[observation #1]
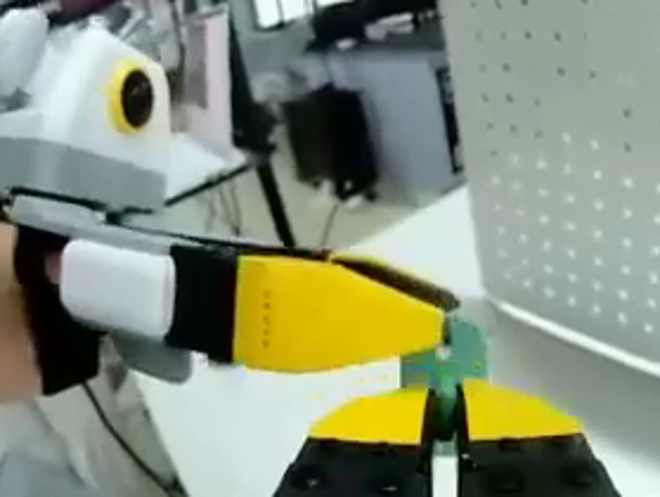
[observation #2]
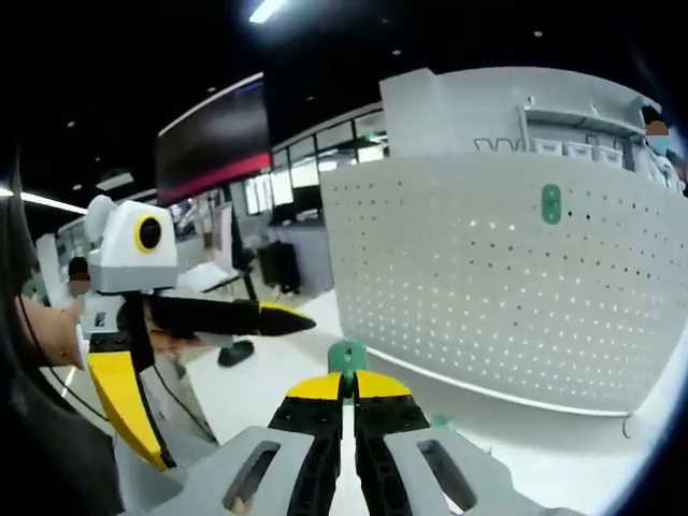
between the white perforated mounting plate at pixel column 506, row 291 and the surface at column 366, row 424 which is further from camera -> white perforated mounting plate at pixel column 506, row 291
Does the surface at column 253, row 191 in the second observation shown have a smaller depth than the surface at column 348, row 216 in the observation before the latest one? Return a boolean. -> false
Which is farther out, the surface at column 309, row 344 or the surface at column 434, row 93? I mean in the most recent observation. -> surface at column 434, row 93
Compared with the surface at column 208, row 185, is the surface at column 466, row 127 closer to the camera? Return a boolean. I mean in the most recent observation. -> false
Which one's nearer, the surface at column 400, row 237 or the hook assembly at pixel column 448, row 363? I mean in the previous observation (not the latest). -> hook assembly at pixel column 448, row 363
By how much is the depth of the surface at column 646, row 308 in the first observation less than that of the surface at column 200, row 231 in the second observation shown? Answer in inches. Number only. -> 130.8
